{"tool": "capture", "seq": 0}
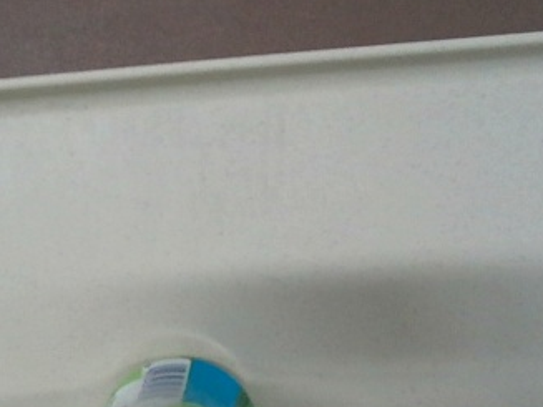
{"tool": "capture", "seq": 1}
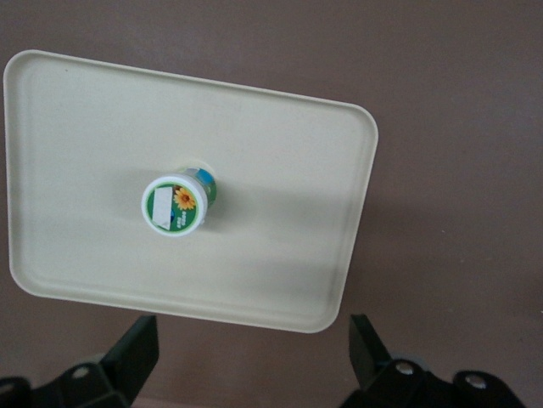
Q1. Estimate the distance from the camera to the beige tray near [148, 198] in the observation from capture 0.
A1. About 0.205 metres.

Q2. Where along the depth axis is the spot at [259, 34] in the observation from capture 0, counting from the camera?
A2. About 0.209 metres.

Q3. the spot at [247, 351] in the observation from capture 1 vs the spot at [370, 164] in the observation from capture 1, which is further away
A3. The spot at [247, 351] in the observation from capture 1 is further.

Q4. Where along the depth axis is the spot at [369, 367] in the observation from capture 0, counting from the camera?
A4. I'd say 0.210 metres.

